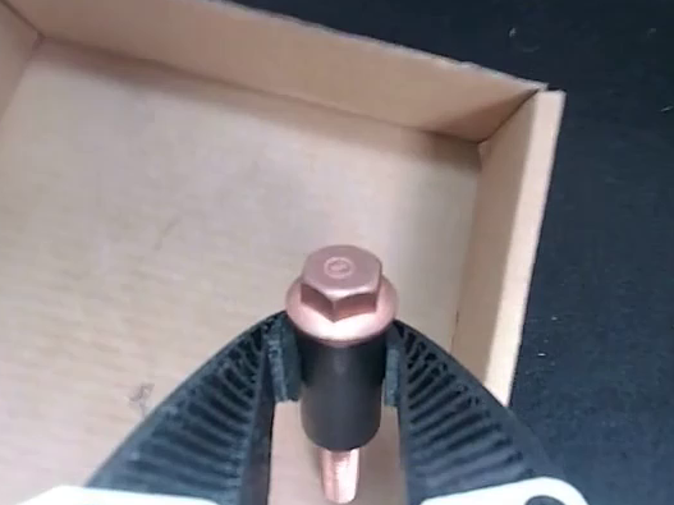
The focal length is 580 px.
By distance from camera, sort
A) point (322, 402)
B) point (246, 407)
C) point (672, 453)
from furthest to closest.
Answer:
point (672, 453), point (322, 402), point (246, 407)

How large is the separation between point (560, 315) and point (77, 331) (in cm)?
14.8

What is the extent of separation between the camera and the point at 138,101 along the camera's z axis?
19.5cm

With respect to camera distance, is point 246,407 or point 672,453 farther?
point 672,453

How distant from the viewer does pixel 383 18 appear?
7.58 inches

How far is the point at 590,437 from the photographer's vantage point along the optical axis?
169 mm

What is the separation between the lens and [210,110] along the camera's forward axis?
193mm

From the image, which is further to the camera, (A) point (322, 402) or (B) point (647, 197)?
(B) point (647, 197)

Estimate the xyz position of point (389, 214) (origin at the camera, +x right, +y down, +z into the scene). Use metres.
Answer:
(0.017, -0.012, 0.186)

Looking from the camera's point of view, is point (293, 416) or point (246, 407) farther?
point (293, 416)

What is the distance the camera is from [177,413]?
0.098 m

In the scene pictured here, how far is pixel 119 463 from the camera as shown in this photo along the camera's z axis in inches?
3.48

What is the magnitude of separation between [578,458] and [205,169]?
14.4cm

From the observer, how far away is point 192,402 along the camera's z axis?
100mm

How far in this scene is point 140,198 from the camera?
19.0cm

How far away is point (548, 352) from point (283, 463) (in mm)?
86

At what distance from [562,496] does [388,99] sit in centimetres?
12.4

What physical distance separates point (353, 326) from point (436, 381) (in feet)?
0.065

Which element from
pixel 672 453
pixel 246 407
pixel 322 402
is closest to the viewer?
pixel 246 407

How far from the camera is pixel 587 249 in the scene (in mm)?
176

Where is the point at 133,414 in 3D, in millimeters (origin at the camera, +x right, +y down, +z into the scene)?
(-62, 49, 180)

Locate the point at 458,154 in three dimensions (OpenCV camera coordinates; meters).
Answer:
(0.040, -0.032, 0.187)

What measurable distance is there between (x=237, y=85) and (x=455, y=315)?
0.341ft
